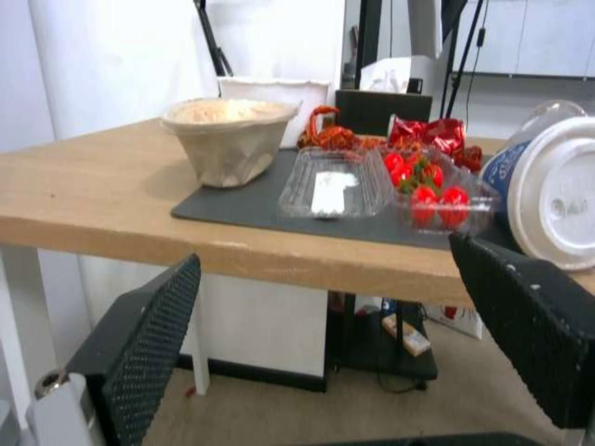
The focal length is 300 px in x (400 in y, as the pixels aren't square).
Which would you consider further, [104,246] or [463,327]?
[463,327]

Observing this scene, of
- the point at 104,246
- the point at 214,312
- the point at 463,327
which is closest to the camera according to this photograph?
the point at 104,246

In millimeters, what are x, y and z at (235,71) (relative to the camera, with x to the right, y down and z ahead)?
(-171, -327, 828)

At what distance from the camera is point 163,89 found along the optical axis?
2.854 feet

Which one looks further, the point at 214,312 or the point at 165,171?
the point at 214,312

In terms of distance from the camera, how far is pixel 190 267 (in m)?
0.108

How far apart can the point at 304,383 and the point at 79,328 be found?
0.812 m

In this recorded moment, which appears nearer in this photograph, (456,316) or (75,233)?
(75,233)

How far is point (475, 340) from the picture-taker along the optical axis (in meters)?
1.359

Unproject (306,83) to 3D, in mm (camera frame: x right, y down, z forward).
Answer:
(15, -182, 499)

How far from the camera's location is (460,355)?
1.276m

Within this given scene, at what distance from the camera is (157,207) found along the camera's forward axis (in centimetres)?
30.6

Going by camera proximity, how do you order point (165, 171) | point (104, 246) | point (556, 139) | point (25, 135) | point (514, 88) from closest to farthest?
point (556, 139), point (104, 246), point (165, 171), point (25, 135), point (514, 88)

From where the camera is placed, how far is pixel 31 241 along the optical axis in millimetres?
273

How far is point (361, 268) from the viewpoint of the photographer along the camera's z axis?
0.767 feet

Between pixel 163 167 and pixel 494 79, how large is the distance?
9.765 ft

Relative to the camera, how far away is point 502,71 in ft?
7.430

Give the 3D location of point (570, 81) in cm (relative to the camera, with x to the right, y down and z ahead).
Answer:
(225.7, -92.8, 248.2)

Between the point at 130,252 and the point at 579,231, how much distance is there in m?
0.349

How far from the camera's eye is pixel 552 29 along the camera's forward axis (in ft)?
7.013

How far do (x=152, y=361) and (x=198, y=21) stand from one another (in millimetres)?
877

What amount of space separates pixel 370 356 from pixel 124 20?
3.736 feet

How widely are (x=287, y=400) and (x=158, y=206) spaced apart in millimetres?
895
